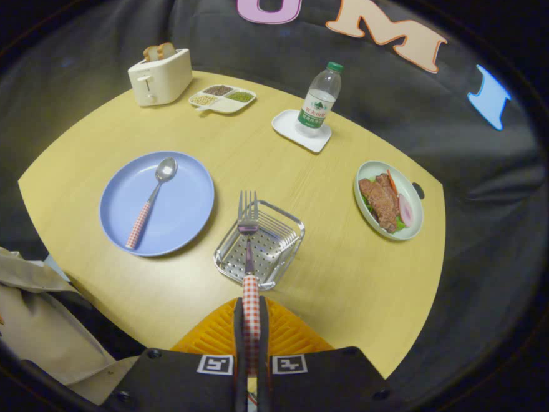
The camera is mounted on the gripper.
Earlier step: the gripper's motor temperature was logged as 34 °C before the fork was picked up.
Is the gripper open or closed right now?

Closed on the fork's handle

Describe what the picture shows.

A gripper holds a fork with a red-and-white checked handle over a metal basket on a pale wooden table, with a blue plate and spoon, a toaster, a sectioned dish, a bottle on a white tray and a bowl of food around it.

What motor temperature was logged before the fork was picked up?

34 °C

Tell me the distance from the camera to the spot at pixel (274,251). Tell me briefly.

Depth: 31.1 cm.

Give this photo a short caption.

Gripper holding a fork over a metal basket

